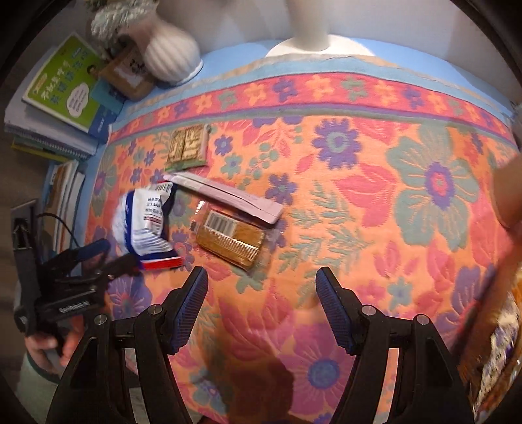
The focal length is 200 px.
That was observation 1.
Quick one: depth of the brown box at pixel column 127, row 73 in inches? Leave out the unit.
9.8
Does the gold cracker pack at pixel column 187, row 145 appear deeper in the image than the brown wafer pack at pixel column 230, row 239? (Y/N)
Y.
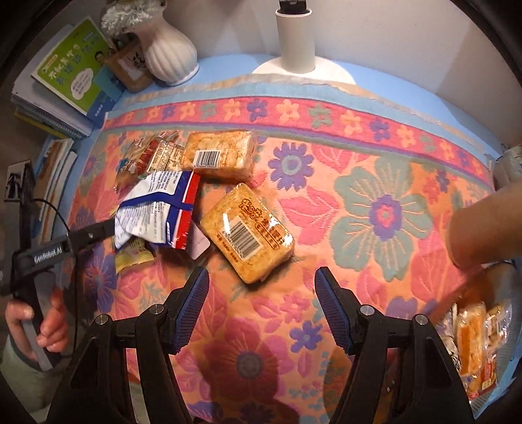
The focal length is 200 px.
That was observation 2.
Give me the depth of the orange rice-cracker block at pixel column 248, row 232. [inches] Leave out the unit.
6.6
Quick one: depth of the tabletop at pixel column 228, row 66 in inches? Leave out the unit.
11.3
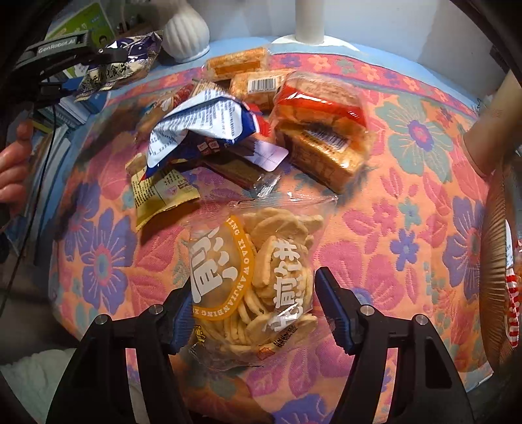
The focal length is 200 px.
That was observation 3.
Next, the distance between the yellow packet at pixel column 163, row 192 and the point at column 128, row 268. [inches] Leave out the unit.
3.4
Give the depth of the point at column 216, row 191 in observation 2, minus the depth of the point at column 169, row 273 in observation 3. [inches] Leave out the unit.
2.2
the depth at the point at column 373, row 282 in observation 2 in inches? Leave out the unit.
6.6
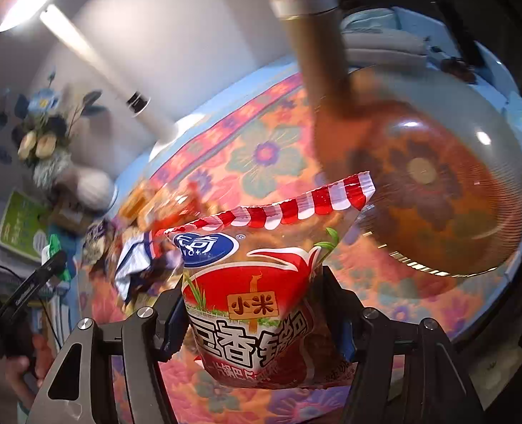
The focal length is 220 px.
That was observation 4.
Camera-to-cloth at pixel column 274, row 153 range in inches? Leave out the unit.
12.1
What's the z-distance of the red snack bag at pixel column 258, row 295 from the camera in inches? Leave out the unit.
2.9
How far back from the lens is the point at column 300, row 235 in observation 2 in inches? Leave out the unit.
7.6
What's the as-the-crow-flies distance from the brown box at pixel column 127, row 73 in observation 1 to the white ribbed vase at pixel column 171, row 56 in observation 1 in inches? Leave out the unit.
5.0
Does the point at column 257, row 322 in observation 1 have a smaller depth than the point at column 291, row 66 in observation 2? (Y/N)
Y.
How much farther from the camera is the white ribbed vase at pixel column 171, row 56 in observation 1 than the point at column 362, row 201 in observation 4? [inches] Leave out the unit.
4.5
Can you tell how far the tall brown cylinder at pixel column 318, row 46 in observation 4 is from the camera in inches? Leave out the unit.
7.2
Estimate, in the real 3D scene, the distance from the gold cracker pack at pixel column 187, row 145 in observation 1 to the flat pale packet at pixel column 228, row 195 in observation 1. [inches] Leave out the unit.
3.2
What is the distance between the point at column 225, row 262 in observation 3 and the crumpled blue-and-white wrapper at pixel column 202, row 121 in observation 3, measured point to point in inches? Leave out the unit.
4.4
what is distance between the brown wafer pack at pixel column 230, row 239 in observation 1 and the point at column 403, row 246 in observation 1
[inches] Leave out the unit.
6.1
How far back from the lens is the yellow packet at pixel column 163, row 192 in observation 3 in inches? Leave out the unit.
7.0
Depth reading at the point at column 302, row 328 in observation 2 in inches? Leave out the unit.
6.7
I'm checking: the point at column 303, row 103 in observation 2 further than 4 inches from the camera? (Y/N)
Y.
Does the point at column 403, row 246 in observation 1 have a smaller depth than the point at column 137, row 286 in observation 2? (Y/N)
Y.
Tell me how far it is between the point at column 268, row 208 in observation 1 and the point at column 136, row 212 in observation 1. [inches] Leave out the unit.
5.4
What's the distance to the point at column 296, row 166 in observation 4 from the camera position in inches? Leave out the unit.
11.1
